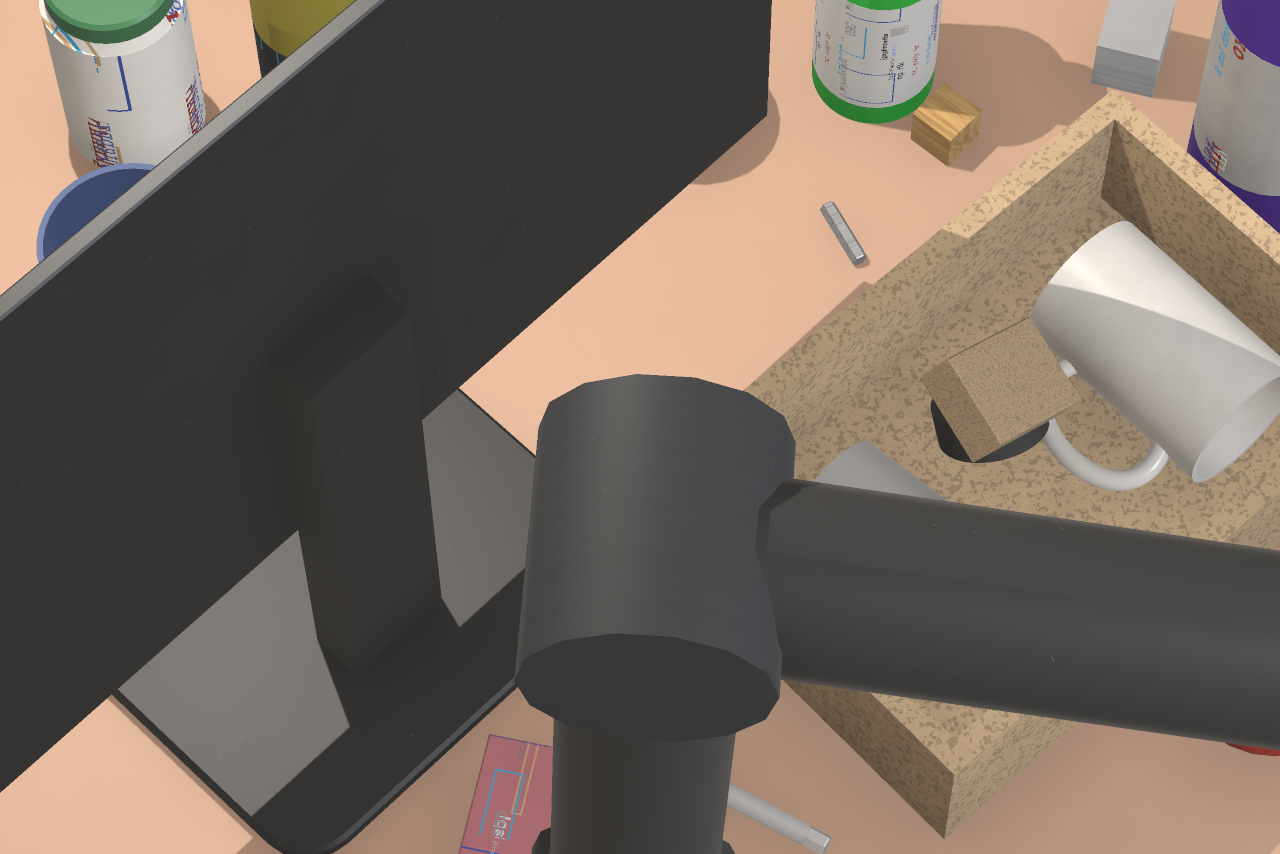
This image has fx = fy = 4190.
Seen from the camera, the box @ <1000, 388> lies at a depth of 1.88 meters.
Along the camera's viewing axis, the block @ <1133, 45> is 2.04 meters out.
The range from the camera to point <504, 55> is 1.66 meters.
